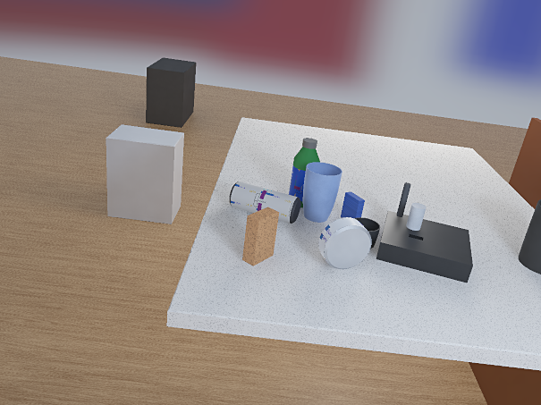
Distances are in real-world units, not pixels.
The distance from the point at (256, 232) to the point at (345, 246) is 0.149 m.
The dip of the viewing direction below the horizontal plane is 25 degrees.
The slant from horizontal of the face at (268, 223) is 90 degrees.
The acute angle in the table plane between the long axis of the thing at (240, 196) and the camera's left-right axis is 22 degrees.
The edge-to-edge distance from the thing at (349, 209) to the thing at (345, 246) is 0.122 m.
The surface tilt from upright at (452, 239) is 90 degrees.
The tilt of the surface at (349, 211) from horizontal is 90 degrees.
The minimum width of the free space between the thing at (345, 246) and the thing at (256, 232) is 0.072 m.
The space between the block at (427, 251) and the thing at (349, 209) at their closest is 0.048 m.
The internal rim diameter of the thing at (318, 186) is 0.067 m.
